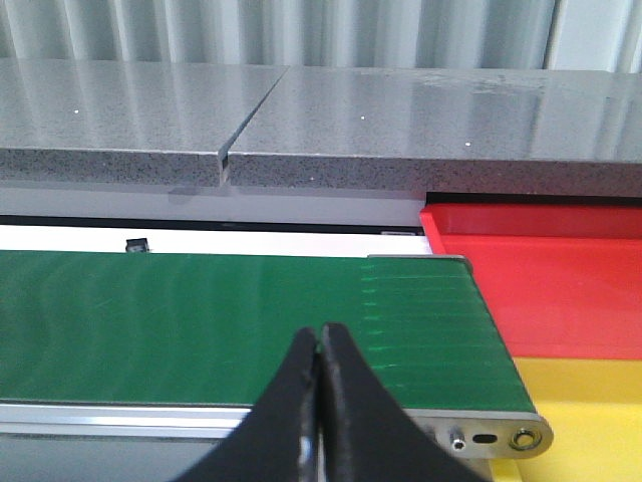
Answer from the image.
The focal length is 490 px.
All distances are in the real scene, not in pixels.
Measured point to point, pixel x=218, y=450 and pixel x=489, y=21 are 113 cm apart.
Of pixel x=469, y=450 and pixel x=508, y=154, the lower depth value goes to pixel x=469, y=450.
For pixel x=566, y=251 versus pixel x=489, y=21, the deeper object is pixel x=489, y=21.
